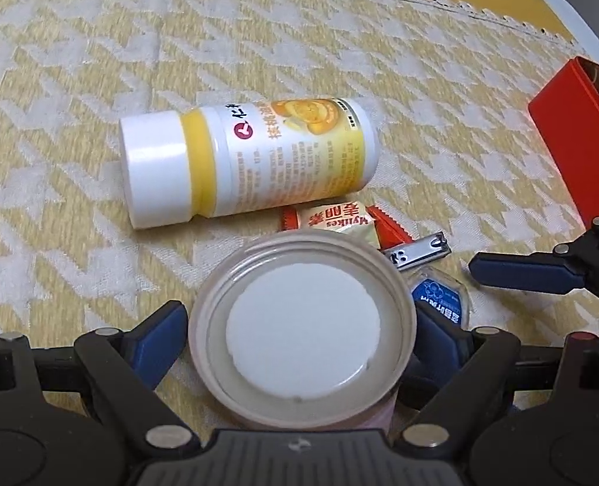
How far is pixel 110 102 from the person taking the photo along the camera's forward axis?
199 millimetres

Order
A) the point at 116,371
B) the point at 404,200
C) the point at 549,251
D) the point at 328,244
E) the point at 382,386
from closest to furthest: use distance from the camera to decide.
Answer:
the point at 116,371 → the point at 382,386 → the point at 328,244 → the point at 404,200 → the point at 549,251

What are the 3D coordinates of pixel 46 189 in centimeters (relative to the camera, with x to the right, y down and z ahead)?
(-11.2, -2.2, 17.0)

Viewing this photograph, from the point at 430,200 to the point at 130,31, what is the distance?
20.0 cm

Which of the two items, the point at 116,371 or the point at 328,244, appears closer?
the point at 116,371

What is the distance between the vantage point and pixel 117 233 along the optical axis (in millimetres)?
174

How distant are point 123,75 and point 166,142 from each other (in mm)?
93

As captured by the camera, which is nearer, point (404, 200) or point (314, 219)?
point (314, 219)

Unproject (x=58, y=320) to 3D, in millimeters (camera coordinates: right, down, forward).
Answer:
(-93, 32, 151)

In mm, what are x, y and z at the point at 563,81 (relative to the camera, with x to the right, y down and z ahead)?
(206, -121, 278)

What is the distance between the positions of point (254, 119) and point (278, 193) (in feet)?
0.101

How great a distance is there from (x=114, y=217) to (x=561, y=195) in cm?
29.5

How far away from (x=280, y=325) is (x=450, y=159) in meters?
0.172

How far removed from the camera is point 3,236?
0.155 meters

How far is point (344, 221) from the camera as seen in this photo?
18.6 centimetres

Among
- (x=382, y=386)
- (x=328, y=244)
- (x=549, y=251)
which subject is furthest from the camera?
(x=549, y=251)

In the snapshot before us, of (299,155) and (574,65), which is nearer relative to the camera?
(299,155)

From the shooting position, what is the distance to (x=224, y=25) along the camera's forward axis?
0.248m

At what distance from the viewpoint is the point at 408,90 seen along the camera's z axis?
0.897 ft

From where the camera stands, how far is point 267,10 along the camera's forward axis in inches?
10.52

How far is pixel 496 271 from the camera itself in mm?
199

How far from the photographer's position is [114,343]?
0.334 feet

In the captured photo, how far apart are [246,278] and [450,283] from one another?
0.102m
